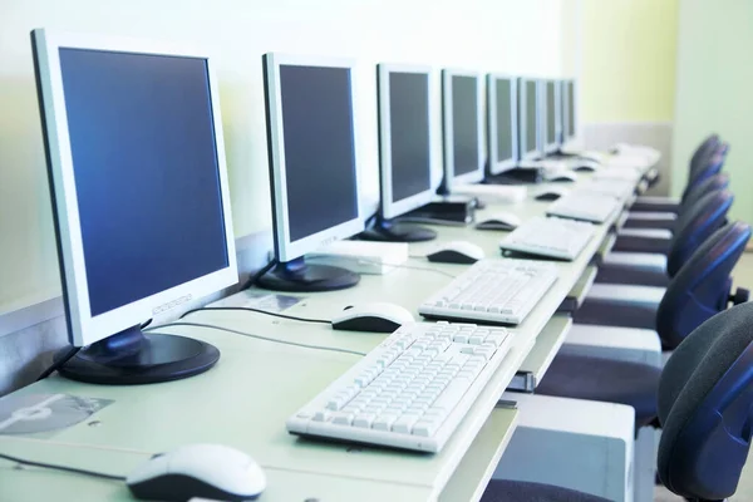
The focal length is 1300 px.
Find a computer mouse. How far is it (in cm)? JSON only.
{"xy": [372, 318], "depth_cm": 185.1}
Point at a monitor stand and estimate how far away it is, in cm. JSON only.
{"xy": [139, 359], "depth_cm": 166.6}
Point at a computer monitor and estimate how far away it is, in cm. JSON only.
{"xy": [132, 198], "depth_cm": 162.0}
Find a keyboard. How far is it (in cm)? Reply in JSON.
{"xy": [407, 388], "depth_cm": 153.9}
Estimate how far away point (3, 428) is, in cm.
150.8
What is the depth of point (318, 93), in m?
2.09
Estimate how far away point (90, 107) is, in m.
1.54
